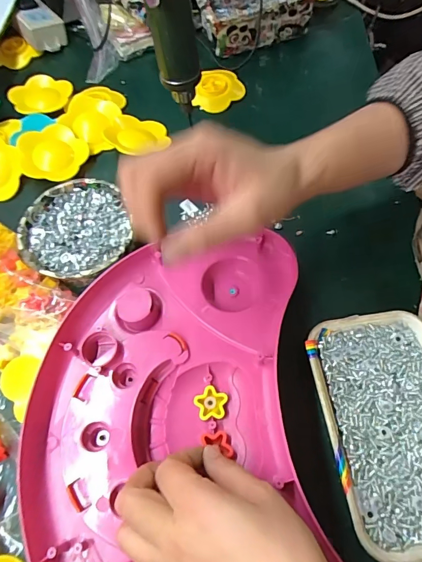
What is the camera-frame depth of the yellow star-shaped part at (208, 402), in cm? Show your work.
Edge pixels: (209, 384), (209, 419)
Actual size parallel to the image plane ≈ 2.9 cm
Apparent size = 419 - 384 = 35 px
Focal length ≈ 380 px
Depth = focal length · actual size / apparent size = 380 · 2.9 / 35 = 31.5 cm
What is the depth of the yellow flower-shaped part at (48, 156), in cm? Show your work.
Edge pixels: (17, 151), (89, 151)
Actual size parallel to the image plane ≈ 8.5 cm
Apparent size = 89 - 17 = 72 px
Depth = focal length · actual size / apparent size = 380 · 8.5 / 72 = 44.9 cm
